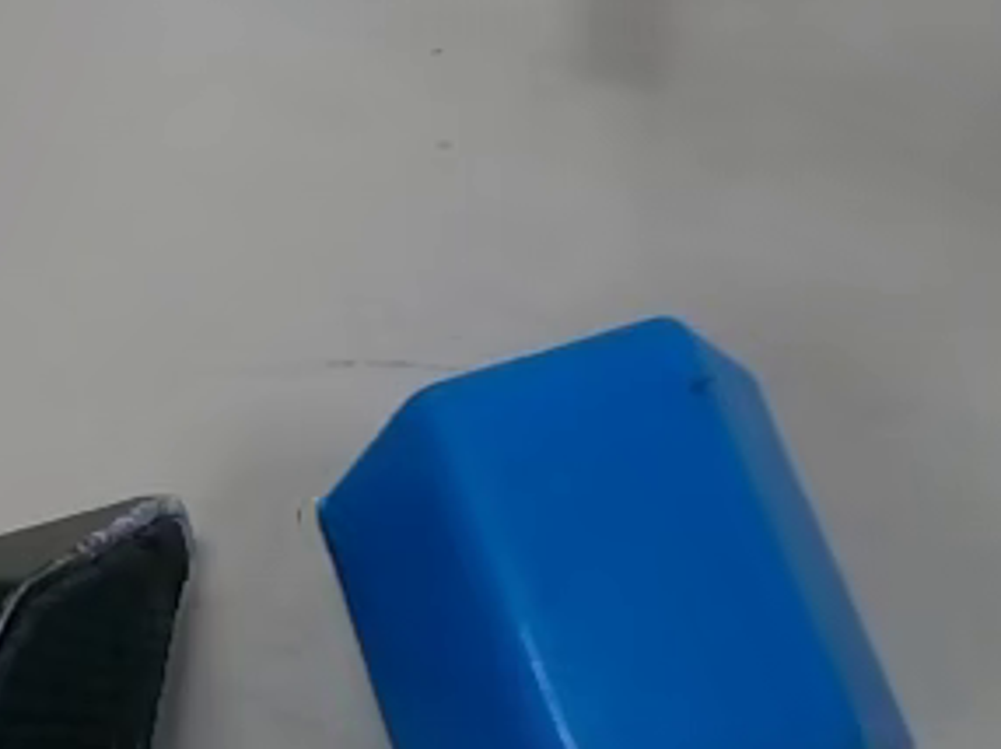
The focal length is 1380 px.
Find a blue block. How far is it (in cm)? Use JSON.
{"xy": [614, 642], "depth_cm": 7.6}
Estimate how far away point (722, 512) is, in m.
0.081
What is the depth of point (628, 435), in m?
0.081
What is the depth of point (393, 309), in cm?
11.2
